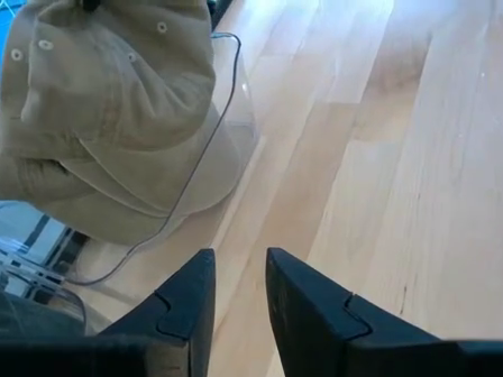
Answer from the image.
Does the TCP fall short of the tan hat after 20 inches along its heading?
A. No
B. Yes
A
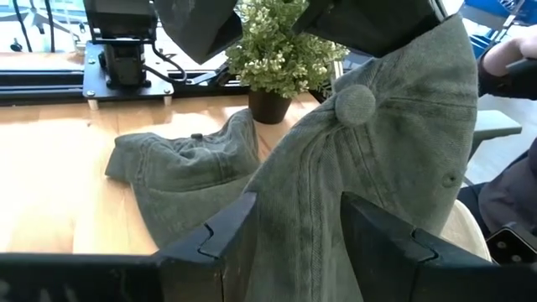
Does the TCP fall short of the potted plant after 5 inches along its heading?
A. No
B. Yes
B
